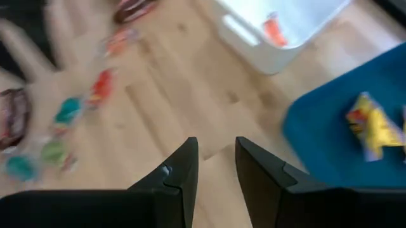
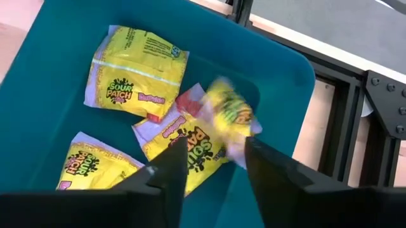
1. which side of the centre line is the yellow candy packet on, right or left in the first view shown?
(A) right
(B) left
(A) right
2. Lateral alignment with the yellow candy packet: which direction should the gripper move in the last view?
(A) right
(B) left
(B) left
